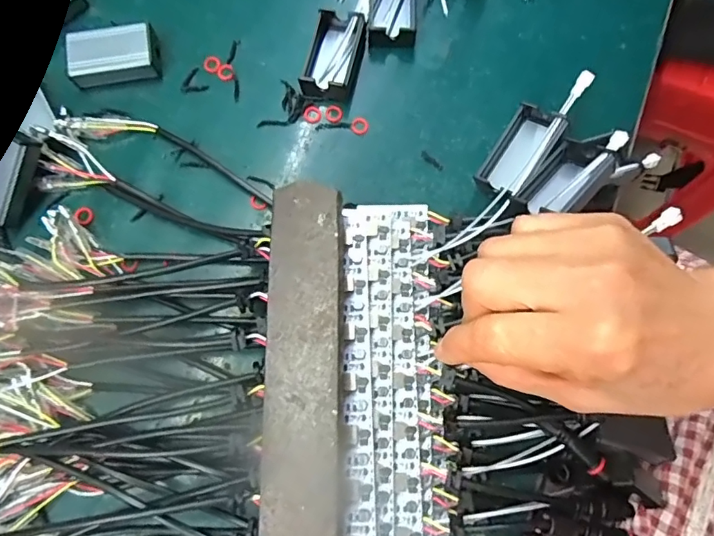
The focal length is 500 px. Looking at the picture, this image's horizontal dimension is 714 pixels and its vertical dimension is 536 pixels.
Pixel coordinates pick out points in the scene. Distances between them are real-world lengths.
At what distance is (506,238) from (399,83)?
0.478 feet

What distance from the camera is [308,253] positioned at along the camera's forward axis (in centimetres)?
24.0

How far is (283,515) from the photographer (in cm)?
21.6

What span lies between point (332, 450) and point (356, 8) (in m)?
0.271

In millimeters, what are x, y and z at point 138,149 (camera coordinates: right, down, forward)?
(-131, -71, 300)

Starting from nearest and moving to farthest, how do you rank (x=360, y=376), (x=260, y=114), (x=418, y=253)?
(x=360, y=376), (x=418, y=253), (x=260, y=114)

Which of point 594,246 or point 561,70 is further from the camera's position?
point 561,70

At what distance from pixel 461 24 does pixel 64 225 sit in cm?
26.5

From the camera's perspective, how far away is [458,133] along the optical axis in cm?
30.3

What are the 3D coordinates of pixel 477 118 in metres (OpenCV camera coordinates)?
(0.074, -0.091, 0.306)

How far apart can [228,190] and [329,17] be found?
12.3 cm

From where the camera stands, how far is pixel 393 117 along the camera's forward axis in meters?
0.307

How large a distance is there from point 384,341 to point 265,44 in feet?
0.658

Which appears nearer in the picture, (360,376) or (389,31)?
(360,376)

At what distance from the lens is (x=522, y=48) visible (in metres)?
0.313

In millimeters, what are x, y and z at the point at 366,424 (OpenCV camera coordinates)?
(4, 75, 239)

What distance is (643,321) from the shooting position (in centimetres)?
17.8

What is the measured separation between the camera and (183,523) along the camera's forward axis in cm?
23.3

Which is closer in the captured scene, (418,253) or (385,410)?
(385,410)

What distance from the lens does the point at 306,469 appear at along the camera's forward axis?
0.219 metres

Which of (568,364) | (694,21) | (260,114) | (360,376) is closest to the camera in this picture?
(568,364)

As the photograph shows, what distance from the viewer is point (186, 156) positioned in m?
0.299
